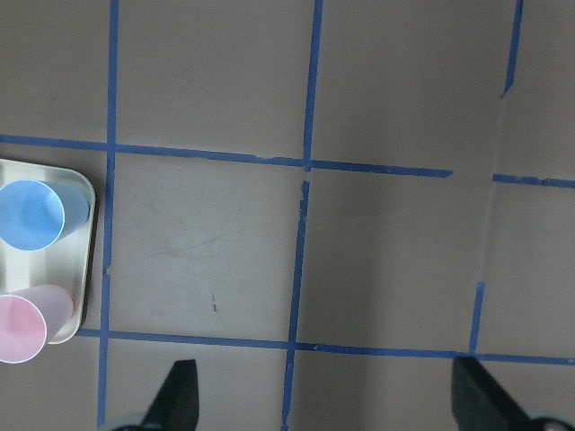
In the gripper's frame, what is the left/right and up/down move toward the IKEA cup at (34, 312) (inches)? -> 12.0 inches left, then 3.3 inches down
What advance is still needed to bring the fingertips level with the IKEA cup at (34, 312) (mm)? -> 306 millimetres
